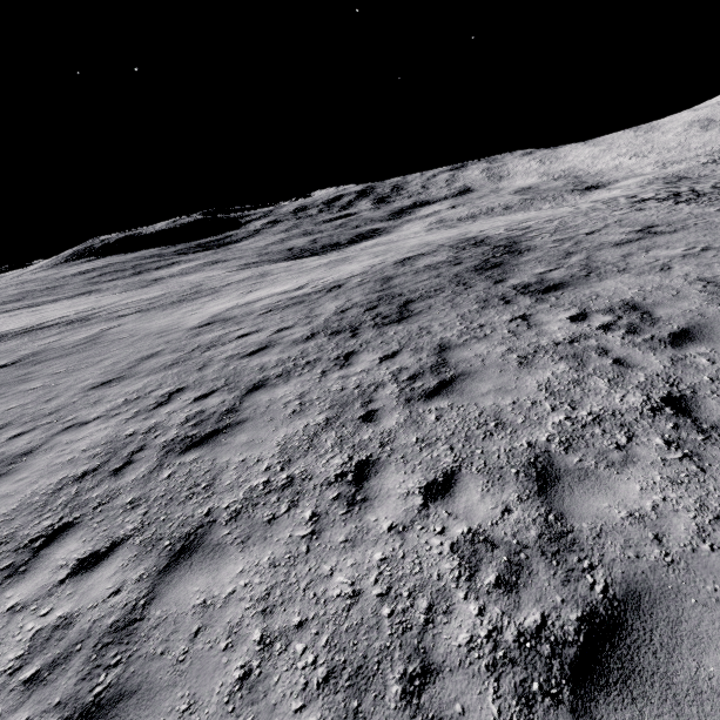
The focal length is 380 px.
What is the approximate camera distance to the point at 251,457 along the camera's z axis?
5.65m

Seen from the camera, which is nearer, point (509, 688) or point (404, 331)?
point (509, 688)

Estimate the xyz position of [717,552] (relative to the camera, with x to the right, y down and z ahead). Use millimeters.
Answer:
(2911, 1571, 3066)

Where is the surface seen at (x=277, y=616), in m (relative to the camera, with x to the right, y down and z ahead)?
(-0.73, 2.26, 3.30)

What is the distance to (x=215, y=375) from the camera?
923 centimetres

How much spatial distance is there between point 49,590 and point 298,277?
1817 cm

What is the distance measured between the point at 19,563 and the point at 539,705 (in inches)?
226

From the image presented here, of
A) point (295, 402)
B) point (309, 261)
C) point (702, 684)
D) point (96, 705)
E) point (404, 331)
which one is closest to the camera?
point (702, 684)

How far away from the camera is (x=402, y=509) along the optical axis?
4.13m

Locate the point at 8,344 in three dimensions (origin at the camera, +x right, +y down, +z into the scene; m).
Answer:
(-17.20, -0.75, 18.36)

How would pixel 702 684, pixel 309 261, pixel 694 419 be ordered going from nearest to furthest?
pixel 702 684, pixel 694 419, pixel 309 261

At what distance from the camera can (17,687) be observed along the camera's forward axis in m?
3.19

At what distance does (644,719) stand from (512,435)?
2.92 metres

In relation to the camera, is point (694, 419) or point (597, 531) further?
point (694, 419)

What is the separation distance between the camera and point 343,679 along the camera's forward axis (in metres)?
2.76

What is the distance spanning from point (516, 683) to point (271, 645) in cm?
187

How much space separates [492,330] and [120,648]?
779 centimetres

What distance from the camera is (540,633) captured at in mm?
2783

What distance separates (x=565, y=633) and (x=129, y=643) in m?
3.66

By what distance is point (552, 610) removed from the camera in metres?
2.91

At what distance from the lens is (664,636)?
8.61 ft

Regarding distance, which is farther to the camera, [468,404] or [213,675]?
[468,404]

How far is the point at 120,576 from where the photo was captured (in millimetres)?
4070
